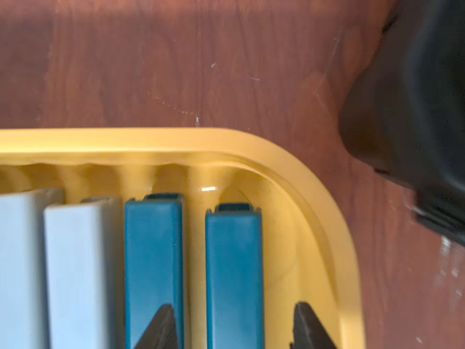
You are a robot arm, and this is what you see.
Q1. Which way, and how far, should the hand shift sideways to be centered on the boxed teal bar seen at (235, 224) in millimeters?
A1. 3 millimeters left, more or less.

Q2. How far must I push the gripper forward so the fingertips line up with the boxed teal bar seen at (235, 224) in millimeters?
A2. About 58 millimeters, forward only.

